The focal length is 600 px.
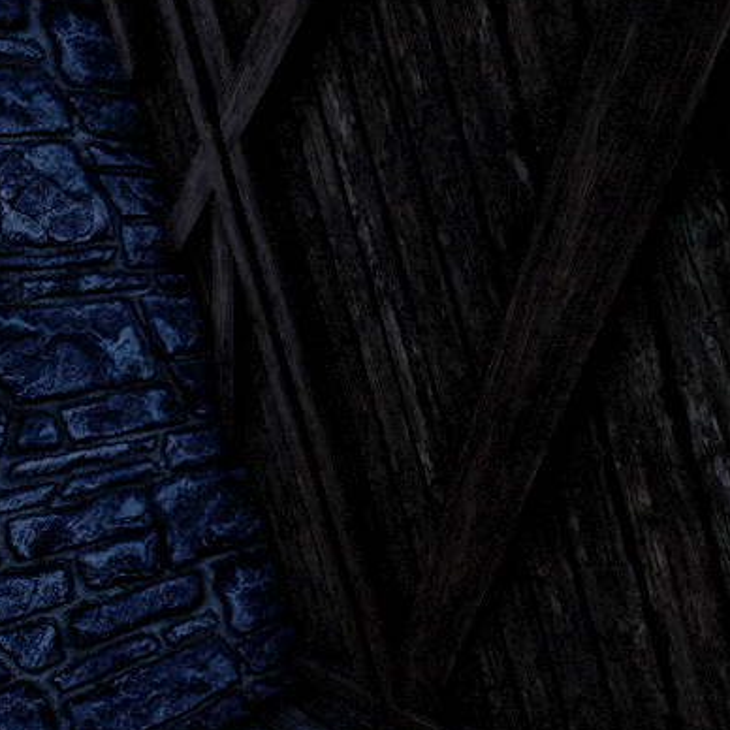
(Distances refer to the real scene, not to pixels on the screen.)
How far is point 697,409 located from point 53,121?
4.20 metres

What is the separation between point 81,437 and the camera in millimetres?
3808

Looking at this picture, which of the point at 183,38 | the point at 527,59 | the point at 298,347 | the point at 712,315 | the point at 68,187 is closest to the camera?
the point at 712,315

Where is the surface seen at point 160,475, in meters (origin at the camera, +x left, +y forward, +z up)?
(1.26, 3.94, -0.74)

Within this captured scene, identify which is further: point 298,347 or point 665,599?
point 298,347

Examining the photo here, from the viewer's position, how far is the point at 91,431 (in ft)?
12.6

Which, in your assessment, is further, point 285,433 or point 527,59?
point 285,433

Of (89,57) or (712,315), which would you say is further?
(89,57)

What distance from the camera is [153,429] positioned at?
3.99 metres

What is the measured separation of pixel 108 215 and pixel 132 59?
0.91 m

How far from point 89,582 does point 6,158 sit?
8.23 ft

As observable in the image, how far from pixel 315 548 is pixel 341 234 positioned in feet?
5.88

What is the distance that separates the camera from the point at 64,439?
12.4 feet

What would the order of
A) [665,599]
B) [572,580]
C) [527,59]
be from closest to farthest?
[665,599]
[527,59]
[572,580]

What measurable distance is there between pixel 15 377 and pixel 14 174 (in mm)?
1202

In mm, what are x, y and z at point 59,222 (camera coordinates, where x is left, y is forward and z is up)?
(1785, 4072, 786)

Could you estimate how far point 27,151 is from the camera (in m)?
4.10

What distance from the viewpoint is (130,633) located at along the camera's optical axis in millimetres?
3629

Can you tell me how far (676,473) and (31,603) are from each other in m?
3.54

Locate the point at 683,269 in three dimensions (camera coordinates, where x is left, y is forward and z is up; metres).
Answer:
(-0.68, 1.24, 0.19)

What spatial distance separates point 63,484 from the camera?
3699 mm

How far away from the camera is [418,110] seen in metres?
1.93

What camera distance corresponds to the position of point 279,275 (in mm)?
2838
